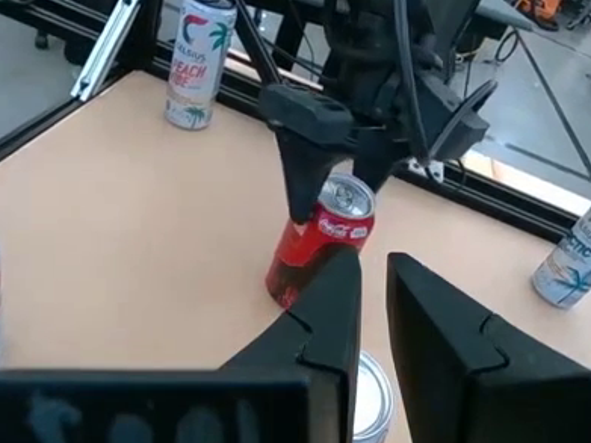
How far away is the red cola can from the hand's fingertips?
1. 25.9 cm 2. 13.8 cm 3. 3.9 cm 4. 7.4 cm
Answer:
1.
